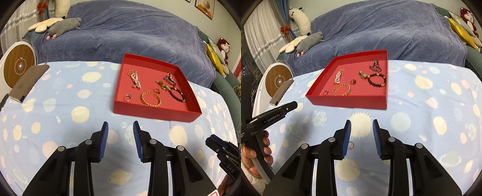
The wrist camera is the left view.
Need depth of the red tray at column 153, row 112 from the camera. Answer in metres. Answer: The estimated depth of the red tray at column 153, row 112 from the camera is 0.195 metres.
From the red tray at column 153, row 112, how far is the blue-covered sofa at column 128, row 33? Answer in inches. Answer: Straight-line distance, the red tray at column 153, row 112 to the blue-covered sofa at column 128, row 33: 34.4 inches.
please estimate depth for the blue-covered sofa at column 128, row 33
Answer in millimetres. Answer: Looking through the camera, the blue-covered sofa at column 128, row 33 is about 735 millimetres away.
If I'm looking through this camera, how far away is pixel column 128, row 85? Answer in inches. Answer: The depth of pixel column 128, row 85 is 11.1 inches.
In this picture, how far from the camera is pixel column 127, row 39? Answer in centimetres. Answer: Looking through the camera, pixel column 127, row 39 is about 64.4 centimetres away.
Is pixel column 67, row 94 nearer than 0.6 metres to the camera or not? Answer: yes
